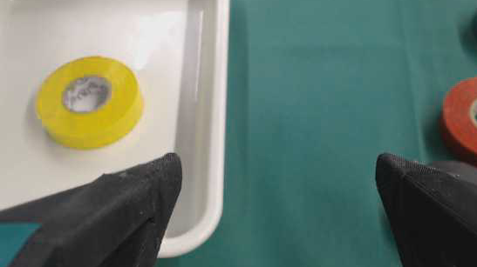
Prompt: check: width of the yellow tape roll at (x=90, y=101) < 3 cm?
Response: No

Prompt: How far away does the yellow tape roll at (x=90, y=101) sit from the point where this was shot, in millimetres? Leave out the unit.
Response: 423

